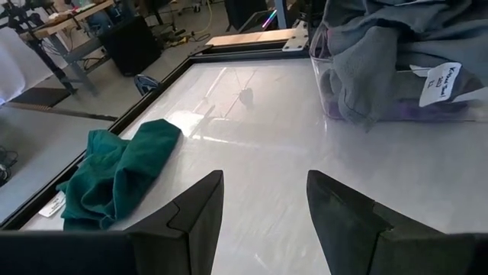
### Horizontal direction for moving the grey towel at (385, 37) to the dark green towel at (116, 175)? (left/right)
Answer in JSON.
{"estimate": "left"}

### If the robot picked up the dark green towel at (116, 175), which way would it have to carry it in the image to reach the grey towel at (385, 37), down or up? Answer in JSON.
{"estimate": "up"}

